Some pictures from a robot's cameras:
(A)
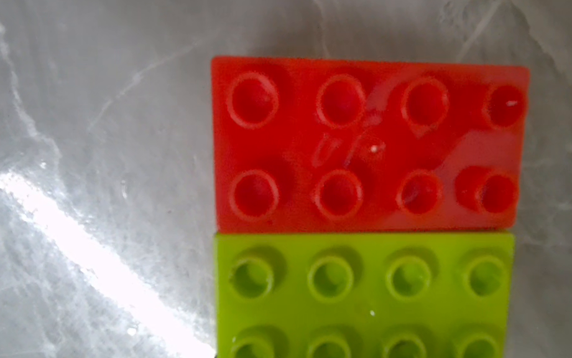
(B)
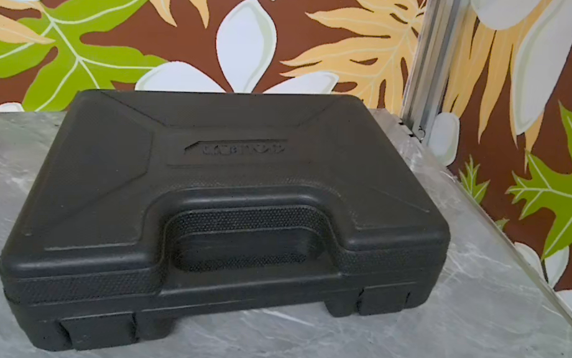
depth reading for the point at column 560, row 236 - 35.3 centimetres
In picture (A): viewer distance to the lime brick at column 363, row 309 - 8.5 centimetres
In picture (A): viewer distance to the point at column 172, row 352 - 12.9 centimetres
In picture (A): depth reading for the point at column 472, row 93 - 8.3 centimetres
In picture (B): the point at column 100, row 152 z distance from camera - 26.6 centimetres
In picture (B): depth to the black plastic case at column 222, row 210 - 24.0 centimetres
